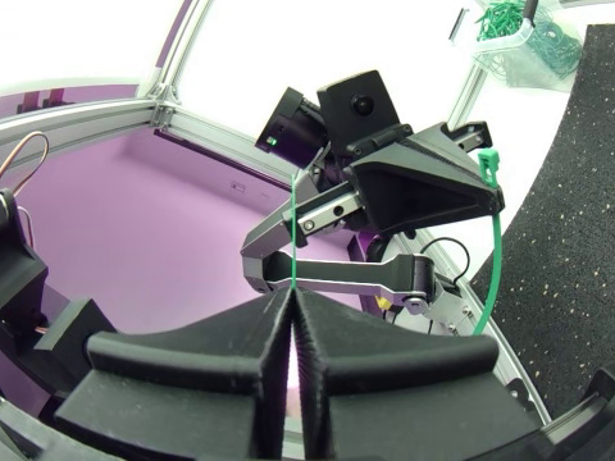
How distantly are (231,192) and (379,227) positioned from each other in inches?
116.46

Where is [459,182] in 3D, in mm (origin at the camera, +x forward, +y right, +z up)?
(108, 63, 19)

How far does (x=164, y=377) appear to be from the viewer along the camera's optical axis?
0.037 m

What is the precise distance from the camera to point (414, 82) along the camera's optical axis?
2.188 feet

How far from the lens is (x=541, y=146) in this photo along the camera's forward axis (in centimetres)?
38.7

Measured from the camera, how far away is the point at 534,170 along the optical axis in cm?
39.5

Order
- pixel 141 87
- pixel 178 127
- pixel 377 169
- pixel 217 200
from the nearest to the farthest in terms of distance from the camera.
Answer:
pixel 377 169 → pixel 141 87 → pixel 178 127 → pixel 217 200

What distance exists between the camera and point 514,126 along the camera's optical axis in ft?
1.552

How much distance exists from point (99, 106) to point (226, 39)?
1.264 ft

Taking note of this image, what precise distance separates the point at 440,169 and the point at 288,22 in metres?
0.700

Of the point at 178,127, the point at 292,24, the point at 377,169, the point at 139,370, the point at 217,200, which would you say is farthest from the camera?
the point at 217,200

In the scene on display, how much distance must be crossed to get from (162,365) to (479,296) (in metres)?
0.512

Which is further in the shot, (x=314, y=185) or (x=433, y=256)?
(x=433, y=256)

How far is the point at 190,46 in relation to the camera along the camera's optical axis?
0.614 meters

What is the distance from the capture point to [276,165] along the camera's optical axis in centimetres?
73.1

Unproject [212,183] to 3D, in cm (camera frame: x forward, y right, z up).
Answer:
(293.5, -100.6, 48.9)

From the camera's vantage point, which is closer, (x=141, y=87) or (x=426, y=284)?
(x=426, y=284)

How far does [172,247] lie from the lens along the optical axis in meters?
2.014

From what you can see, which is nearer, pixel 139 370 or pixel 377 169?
pixel 139 370

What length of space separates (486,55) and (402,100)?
0.287m

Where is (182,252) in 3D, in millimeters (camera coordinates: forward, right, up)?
(2030, -928, -175)

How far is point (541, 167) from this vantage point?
37.0 centimetres

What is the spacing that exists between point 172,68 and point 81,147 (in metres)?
0.341
